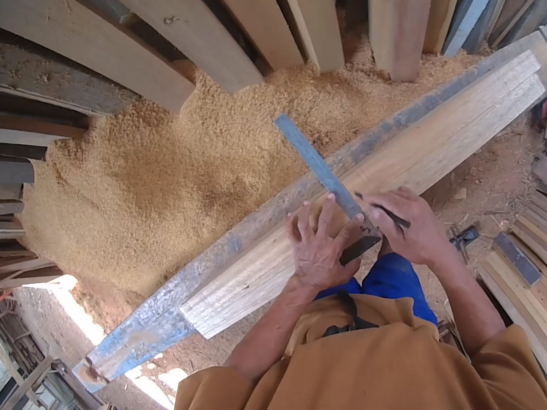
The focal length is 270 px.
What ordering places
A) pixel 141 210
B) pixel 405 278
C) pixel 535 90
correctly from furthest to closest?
1. pixel 141 210
2. pixel 405 278
3. pixel 535 90

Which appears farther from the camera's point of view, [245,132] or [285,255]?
[245,132]

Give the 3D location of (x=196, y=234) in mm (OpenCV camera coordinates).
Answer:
(-250, 91, 829)

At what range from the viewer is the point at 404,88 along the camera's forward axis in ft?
2.770

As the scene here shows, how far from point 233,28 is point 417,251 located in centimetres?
65.9

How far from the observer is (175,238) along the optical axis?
2.716ft

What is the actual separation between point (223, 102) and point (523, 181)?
1491mm

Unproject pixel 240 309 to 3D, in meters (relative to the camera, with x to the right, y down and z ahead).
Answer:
(-0.079, 0.233, 0.560)

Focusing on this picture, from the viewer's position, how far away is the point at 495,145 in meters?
0.932

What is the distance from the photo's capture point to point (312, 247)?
0.470 metres

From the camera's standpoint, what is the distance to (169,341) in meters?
0.755

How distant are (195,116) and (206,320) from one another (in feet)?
1.892

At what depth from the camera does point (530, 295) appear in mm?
726

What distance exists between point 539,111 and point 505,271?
840mm

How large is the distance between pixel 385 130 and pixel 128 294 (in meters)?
1.465

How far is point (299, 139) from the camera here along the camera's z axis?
1.556 ft

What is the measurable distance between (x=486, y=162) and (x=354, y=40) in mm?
858

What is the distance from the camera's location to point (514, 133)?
87.3 centimetres

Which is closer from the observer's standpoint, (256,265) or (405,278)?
(256,265)

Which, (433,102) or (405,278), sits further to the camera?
(405,278)

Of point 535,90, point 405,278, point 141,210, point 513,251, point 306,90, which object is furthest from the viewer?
point 513,251

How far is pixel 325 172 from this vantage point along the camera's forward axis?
47.6 centimetres

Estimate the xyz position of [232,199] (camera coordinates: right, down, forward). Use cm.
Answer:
(-13.0, -1.7, 82.6)
